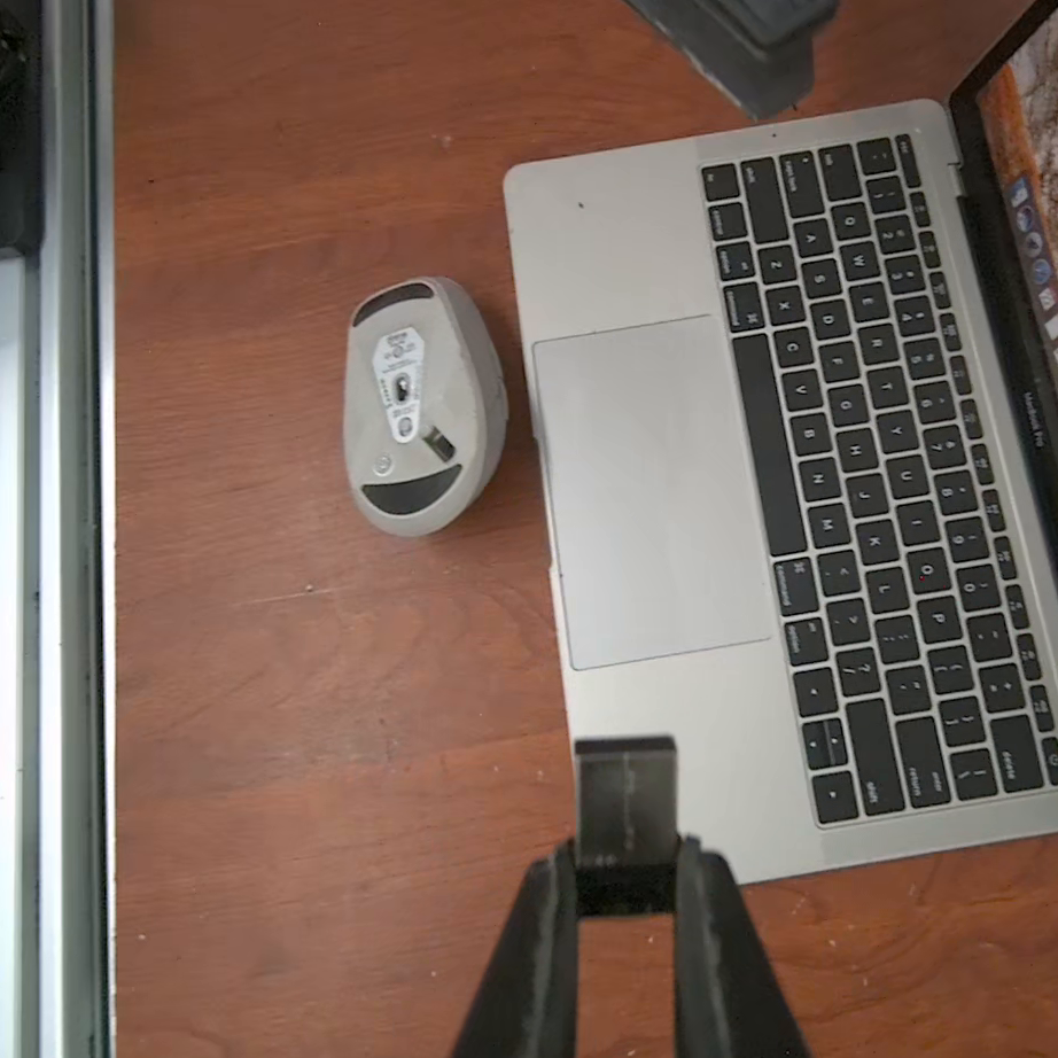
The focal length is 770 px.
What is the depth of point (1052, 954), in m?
0.303
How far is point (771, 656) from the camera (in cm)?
32.2
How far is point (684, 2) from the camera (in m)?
0.162
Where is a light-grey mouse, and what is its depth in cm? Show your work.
Position in the image: (427, 388)
Edges: (425, 278), (425, 534)
Apparent size = 534 - 278 = 256 px
Real size ~ 10.0 cm
Distance = focal length * real size / apparent size = 770 * 10.0 / 256 = 30.1 cm
